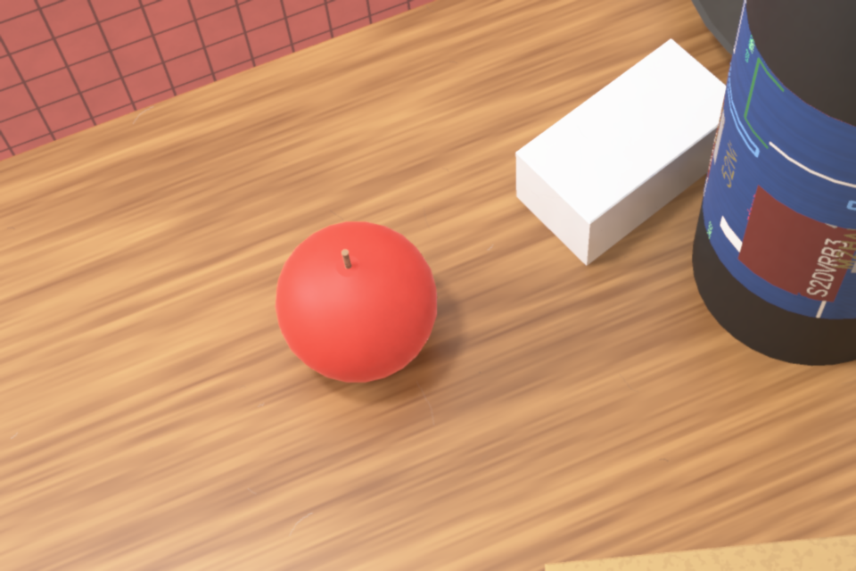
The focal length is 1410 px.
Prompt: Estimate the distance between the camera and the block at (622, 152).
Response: 53.8 centimeters

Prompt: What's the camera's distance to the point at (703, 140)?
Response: 54.1 centimeters

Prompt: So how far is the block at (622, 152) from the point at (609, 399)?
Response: 9.4 centimeters

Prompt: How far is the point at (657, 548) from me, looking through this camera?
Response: 50.0 centimeters

